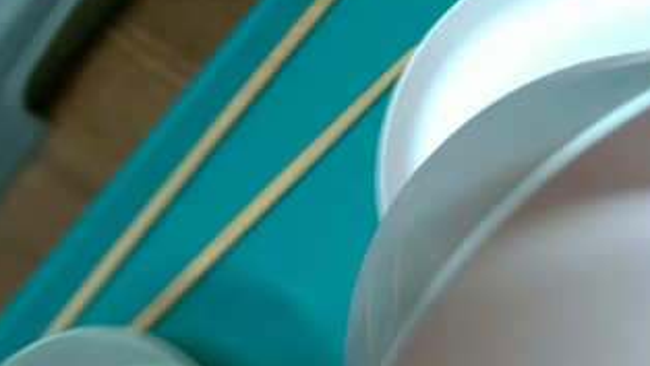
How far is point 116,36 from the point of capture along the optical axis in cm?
33.5

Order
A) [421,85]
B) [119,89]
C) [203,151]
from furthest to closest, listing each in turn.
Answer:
[119,89]
[203,151]
[421,85]

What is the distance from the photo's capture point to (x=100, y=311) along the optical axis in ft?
0.964

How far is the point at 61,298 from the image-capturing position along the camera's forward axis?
0.294m

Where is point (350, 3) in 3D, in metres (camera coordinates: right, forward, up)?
(0.012, 0.302, 0.081)

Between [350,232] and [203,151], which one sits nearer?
[350,232]

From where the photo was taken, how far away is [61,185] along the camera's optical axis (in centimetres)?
32.1

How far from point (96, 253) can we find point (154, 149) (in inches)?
2.03

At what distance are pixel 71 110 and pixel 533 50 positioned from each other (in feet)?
0.713

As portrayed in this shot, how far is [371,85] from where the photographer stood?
0.284 metres

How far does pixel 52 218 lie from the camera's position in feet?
1.040

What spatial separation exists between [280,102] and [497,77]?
9.4 cm

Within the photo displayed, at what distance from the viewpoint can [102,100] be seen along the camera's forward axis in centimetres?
32.7

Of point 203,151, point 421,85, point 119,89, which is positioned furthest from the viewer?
point 119,89

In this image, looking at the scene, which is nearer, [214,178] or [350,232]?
[350,232]

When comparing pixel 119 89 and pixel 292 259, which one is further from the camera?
pixel 119 89

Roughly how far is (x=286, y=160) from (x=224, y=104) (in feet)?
0.131

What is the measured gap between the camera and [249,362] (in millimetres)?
270

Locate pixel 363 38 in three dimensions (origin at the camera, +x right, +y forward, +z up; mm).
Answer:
(17, 296, 64)

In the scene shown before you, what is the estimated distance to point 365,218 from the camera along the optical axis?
273 mm

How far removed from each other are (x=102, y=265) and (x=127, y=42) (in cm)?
11.3

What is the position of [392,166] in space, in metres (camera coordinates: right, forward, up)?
(0.026, 0.254, 0.006)

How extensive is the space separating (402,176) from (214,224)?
0.286ft
